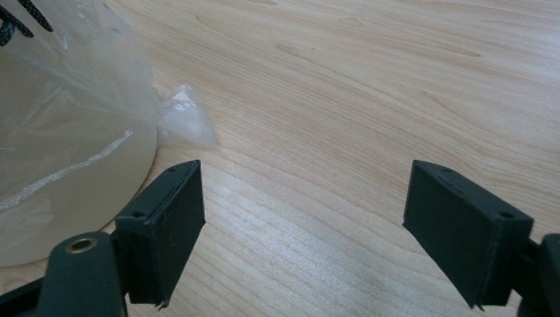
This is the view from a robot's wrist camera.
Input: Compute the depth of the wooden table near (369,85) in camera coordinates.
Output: 19.8 centimeters.
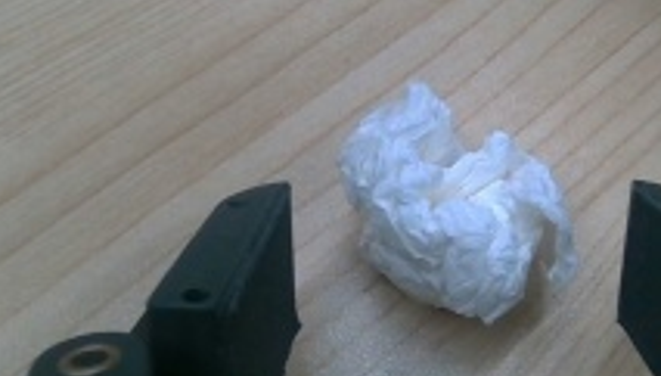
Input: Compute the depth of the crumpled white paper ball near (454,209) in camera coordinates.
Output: 8.7 centimeters.
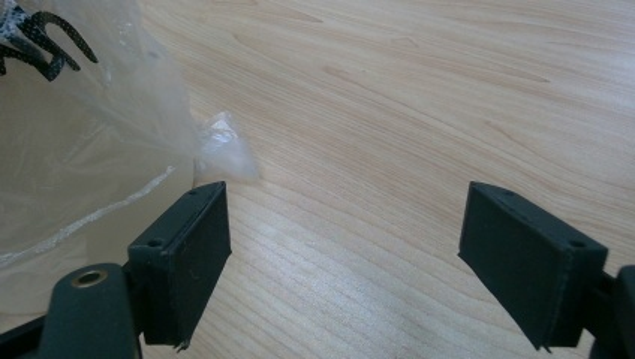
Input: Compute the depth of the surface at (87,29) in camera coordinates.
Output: 9.8 centimeters.
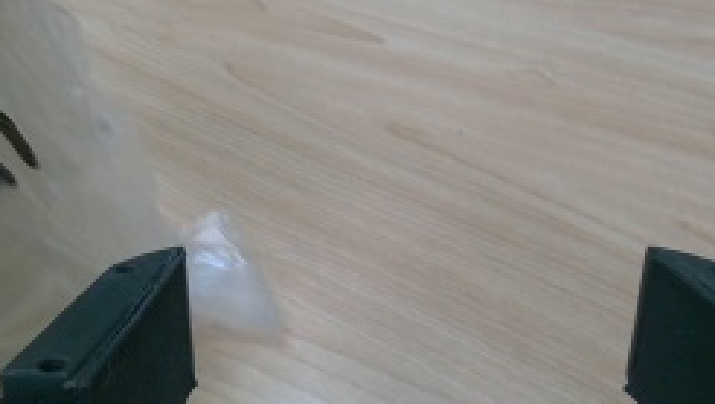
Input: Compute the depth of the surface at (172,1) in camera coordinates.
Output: 34.8 centimeters.
